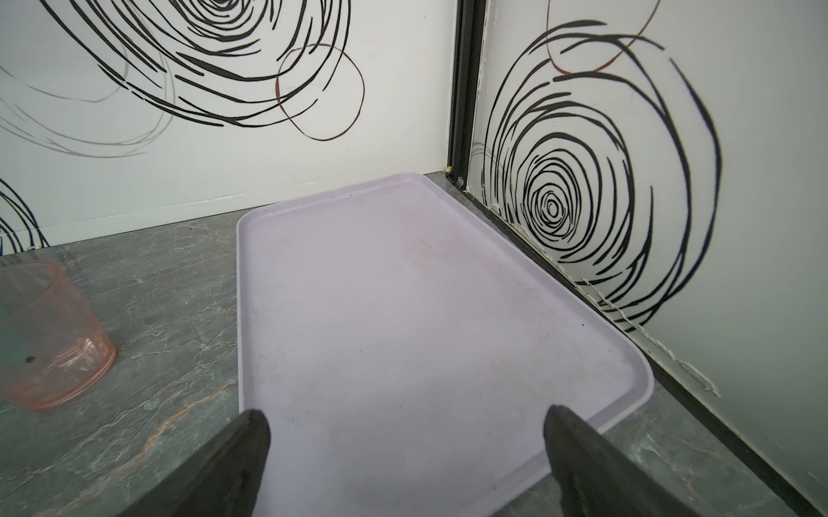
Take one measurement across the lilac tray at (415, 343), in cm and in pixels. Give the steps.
Physical size: about 30.9 cm
Opposite edges: (238, 347), (631, 342)
Apparent size = sqrt((631 - 238)^2 + (347 - 342)^2) = 393 px
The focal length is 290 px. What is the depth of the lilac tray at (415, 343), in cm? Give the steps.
Distance = focal length * physical size / apparent size = 290 * 30.9 / 393 = 22.8 cm
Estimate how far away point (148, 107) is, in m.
0.367
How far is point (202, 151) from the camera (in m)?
0.407
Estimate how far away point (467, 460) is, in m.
0.177
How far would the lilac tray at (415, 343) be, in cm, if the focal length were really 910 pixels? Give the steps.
Distance = focal length * physical size / apparent size = 910 * 30.9 / 393 = 71.5 cm
